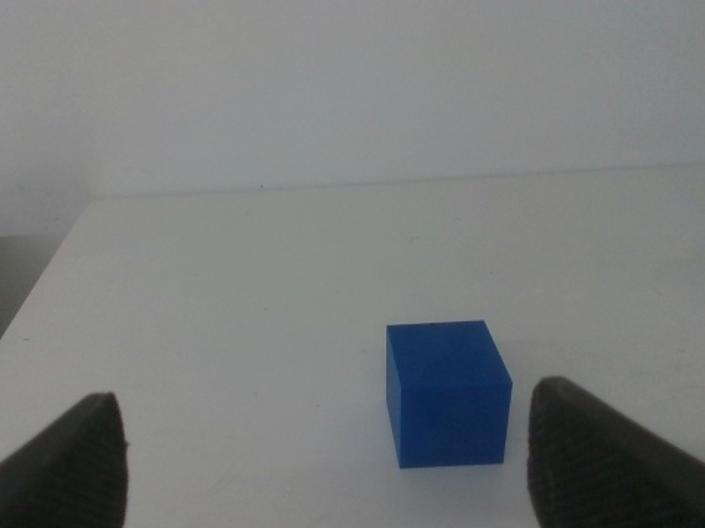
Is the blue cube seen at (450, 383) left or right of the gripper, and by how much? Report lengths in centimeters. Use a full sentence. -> Compared with the fingertips, the blue cube seen at (450, 383) sits off to the side by 5.8 centimeters right.
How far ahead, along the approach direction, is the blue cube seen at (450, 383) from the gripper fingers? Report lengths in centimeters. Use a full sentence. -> The gripper's remaining advance to be level with the blue cube seen at (450, 383) is 15.6 centimeters.
